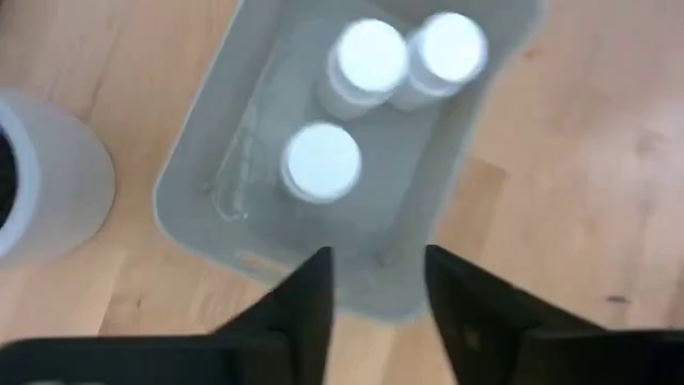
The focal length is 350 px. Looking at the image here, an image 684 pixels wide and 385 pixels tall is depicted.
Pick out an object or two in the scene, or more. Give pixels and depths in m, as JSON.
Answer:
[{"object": "white pot", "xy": [44, 187], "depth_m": 0.144}]

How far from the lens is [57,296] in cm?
21.0

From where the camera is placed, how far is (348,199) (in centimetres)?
24.3

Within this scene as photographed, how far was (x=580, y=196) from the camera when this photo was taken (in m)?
0.28

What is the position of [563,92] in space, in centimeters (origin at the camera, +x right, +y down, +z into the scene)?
(17.8, -8.4, 27.8)

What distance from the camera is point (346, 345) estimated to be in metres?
0.24

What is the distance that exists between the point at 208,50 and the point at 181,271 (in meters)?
0.14

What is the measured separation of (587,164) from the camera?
0.928 feet

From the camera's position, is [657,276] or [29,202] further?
[657,276]

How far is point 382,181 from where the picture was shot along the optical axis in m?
0.25

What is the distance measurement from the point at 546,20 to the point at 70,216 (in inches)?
13.70

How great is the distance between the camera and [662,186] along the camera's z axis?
0.975ft

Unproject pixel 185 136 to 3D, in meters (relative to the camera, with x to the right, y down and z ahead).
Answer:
(-0.070, -0.026, 0.151)

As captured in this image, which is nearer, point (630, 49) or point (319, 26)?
point (319, 26)

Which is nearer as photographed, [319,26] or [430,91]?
[430,91]

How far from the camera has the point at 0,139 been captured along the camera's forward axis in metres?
0.14

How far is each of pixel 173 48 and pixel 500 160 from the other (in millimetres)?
246

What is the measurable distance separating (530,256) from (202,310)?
247 millimetres
